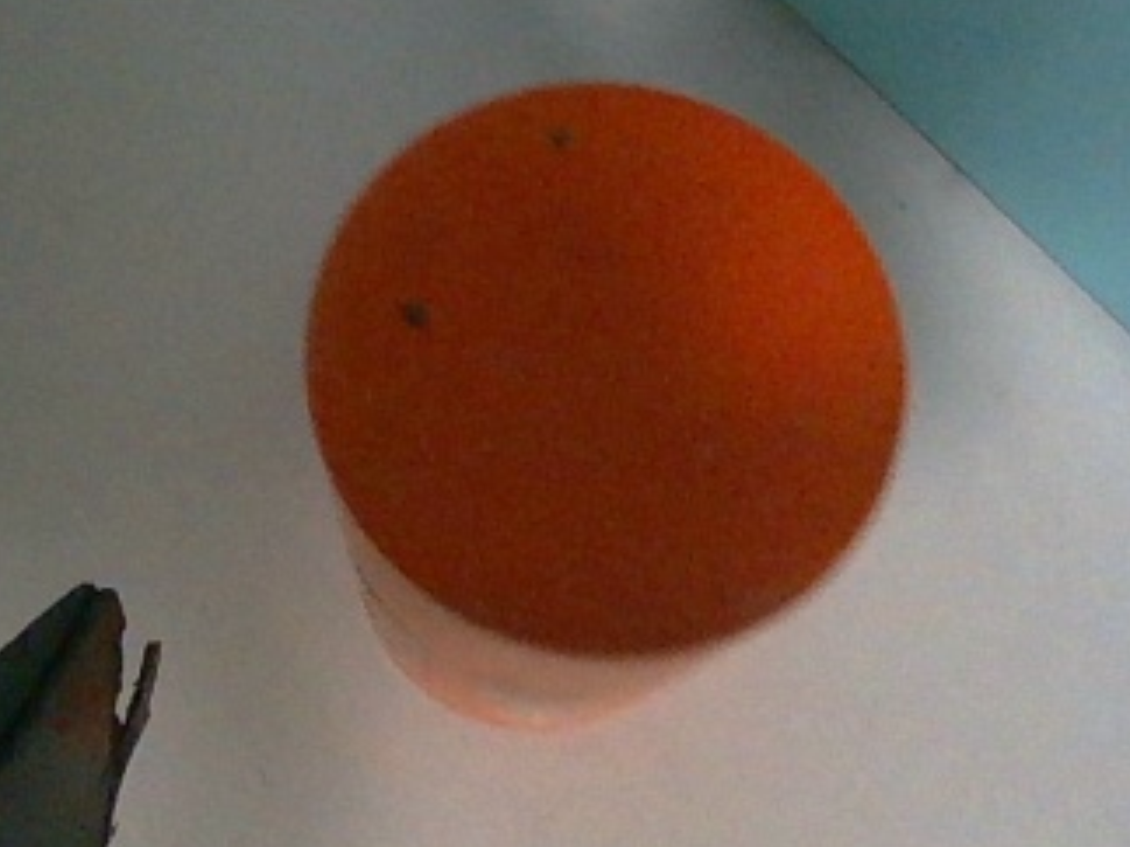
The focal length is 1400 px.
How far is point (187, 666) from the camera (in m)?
0.172
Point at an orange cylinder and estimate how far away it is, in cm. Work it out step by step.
Position in the image: (606, 365)
Edges: (516, 91), (697, 658)
Apparent size = √((697 - 516)² + (658 - 91)²) = 595 px
True size ≈ 4.5 cm
Distance = focal length × true size / apparent size = 1400 × 4.5 / 595 = 10.6 cm
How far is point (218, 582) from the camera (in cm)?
17.6
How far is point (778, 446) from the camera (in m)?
0.102
